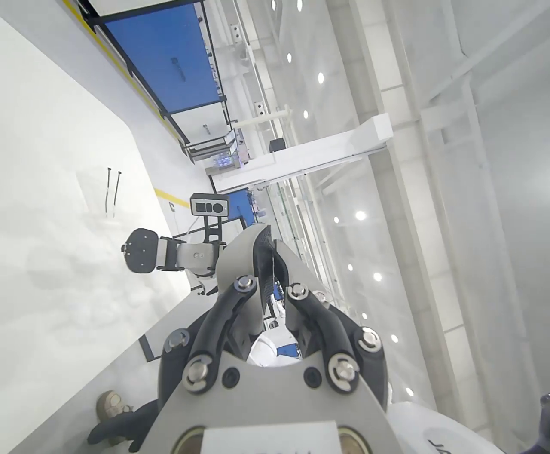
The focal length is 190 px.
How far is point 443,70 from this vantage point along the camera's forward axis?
7.440 feet

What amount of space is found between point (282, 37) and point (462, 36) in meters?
3.139

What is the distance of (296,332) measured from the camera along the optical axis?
3.38 inches

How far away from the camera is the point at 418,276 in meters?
3.002

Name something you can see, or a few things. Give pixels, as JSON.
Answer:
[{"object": "tie", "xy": [107, 192]}]

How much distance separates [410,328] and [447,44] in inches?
156.86

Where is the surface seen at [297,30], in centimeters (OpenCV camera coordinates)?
(51.1, -363.6, 349.5)

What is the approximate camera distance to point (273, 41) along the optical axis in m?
4.023

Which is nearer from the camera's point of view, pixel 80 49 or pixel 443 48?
pixel 80 49

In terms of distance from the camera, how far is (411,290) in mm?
3143

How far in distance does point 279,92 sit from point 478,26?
120.09 inches

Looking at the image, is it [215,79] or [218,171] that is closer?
[215,79]

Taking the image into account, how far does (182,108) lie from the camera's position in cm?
217.4

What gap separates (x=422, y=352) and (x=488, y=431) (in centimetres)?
111.7

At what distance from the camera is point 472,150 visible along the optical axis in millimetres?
2202

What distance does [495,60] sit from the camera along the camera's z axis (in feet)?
6.241

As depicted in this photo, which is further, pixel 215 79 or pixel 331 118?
pixel 331 118

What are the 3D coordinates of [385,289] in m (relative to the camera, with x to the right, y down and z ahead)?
(2.206, 1.121, 3.639)
